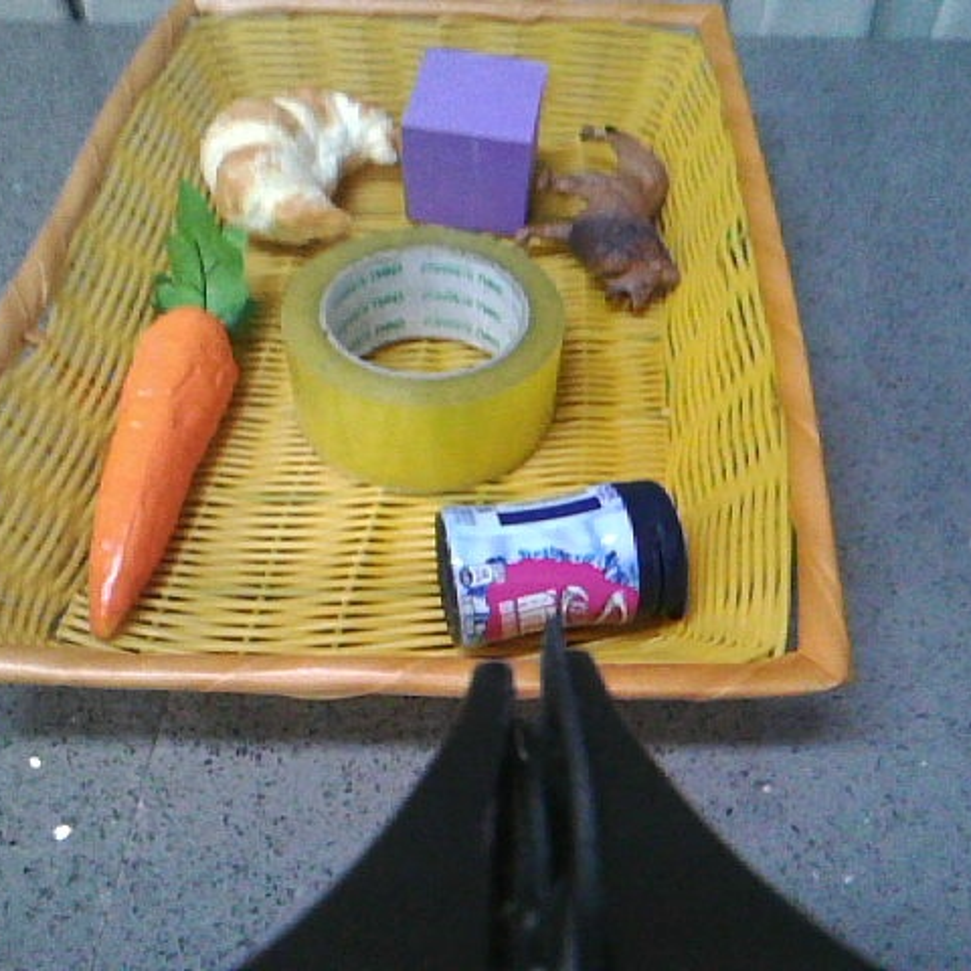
[request] Quick one: tapping the tape to move it farther from the toy carrot. left or right side, as seen in the image?
[1] right [2] left
[reply] 2
[request] If the toy carrot tows the tape behind it, which way is the pair heading in the image, right or left?
[1] right [2] left
[reply] 2
